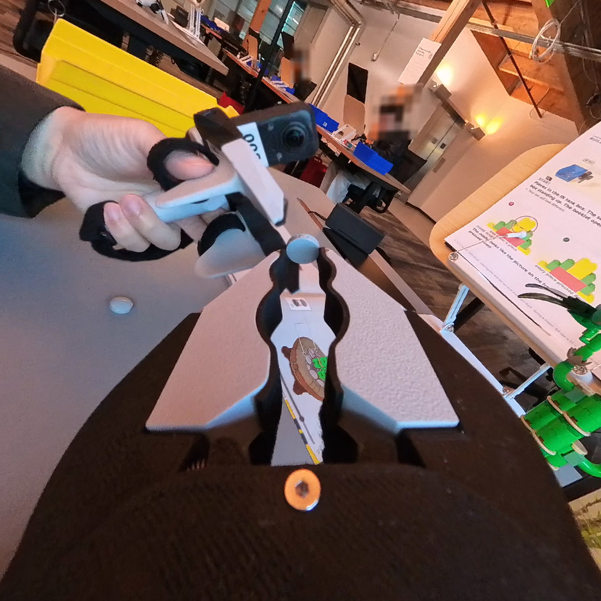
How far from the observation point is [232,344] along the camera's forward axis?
0.085 metres

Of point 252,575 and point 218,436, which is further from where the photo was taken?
point 218,436

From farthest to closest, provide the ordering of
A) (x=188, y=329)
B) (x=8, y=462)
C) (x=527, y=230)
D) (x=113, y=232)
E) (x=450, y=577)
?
(x=527, y=230), (x=113, y=232), (x=8, y=462), (x=188, y=329), (x=450, y=577)

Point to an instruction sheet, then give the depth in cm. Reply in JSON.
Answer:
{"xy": [573, 229], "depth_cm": 37.3}

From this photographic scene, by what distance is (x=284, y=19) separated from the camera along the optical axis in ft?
8.171

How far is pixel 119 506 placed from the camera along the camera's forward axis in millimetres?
55

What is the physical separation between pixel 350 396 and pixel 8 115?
0.861 feet

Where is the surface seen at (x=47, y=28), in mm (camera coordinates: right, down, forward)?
(-1200, -1300, 1380)

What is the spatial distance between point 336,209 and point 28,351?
0.578 meters

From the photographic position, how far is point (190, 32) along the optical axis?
1689 mm

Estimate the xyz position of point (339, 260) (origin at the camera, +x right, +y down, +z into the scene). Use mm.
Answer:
(16, -17, 120)

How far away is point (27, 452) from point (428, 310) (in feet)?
2.045

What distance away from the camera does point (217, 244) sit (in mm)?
207

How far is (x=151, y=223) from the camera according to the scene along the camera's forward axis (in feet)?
0.662

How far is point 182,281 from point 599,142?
559 millimetres

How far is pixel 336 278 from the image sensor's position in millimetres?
111

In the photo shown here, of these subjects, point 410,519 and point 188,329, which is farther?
point 188,329

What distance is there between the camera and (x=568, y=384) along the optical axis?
22.1cm

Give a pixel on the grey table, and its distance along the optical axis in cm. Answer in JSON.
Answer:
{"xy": [23, 367], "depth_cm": 19.1}
